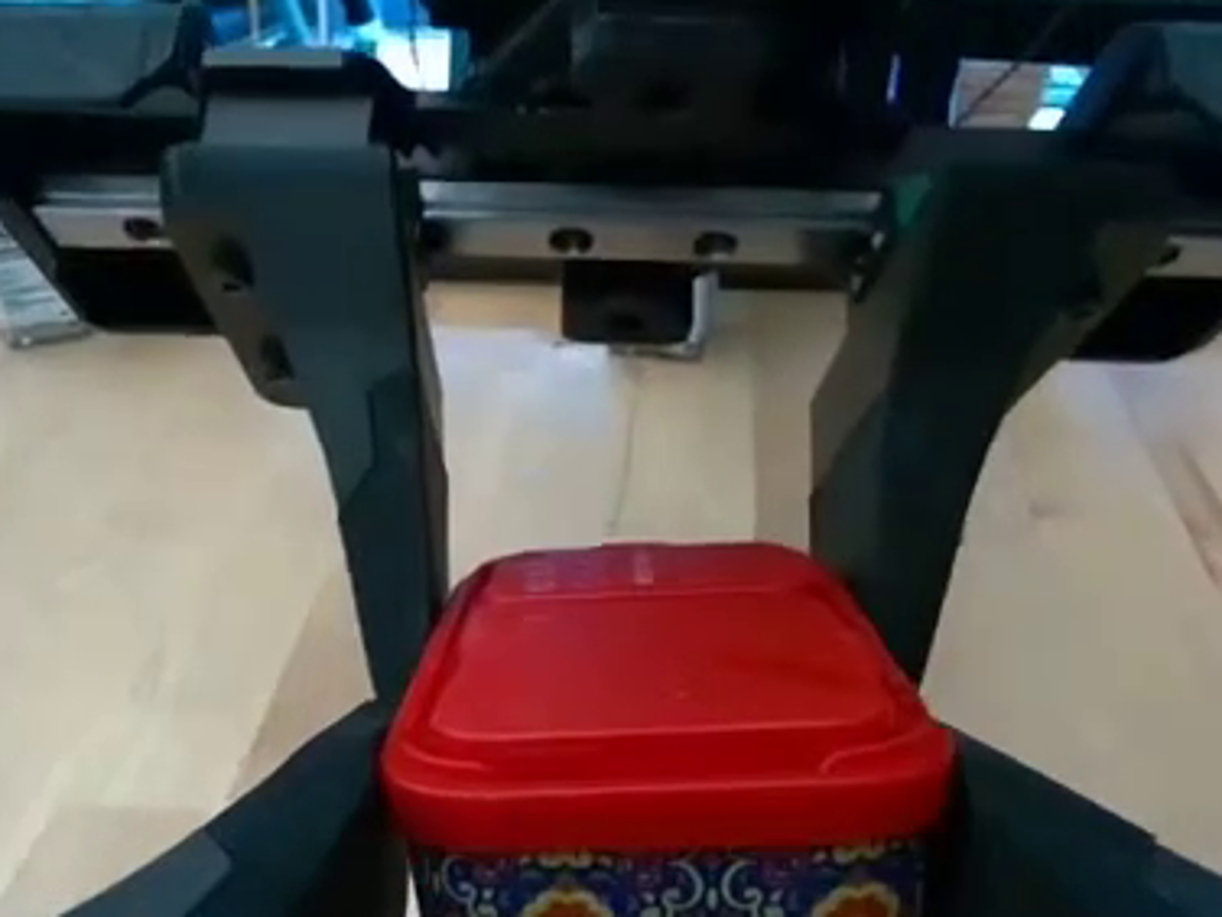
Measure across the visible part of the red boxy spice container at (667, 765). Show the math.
Actual span: about 3.9 cm
Opposite edges: (411, 843), (918, 843)
Apparent span = 918 - 411 = 507 px
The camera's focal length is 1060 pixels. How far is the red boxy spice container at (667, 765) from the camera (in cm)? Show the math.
Depth = focal length * actual span / apparent span = 1060 * 3.9 / 507 = 8.2 cm
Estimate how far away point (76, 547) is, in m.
0.374
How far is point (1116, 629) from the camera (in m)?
0.314
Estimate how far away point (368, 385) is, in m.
0.128
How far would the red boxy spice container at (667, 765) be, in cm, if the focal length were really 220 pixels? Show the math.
Depth = focal length * actual span / apparent span = 220 * 3.9 / 507 = 1.7 cm
